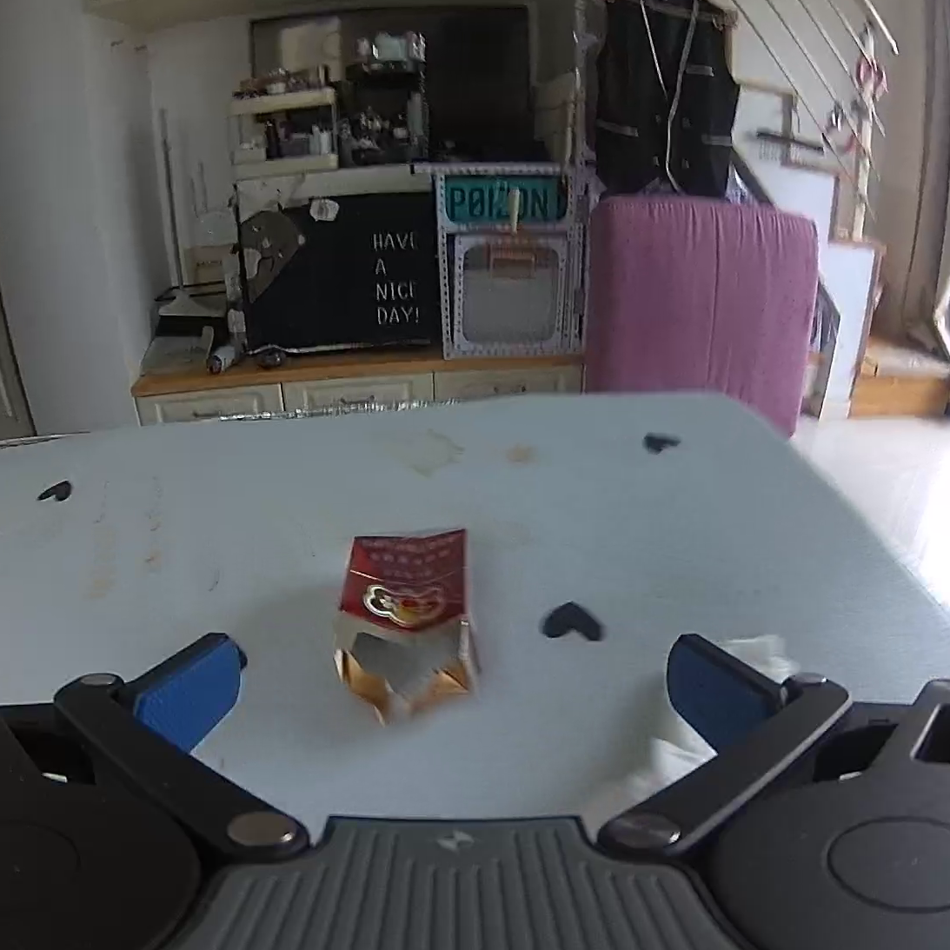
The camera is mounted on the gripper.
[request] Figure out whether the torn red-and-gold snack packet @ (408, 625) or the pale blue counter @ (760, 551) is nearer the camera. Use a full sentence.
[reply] From the camera's viewpoint, the closer of the pale blue counter @ (760, 551) and the torn red-and-gold snack packet @ (408, 625) is the torn red-and-gold snack packet.
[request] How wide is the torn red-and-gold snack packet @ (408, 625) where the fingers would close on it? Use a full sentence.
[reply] To grasp the torn red-and-gold snack packet @ (408, 625), the gripper must open about 5.1 cm.
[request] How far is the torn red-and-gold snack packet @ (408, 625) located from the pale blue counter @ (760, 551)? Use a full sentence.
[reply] The 3D distance between the torn red-and-gold snack packet @ (408, 625) and the pale blue counter @ (760, 551) comes to 18.9 cm.
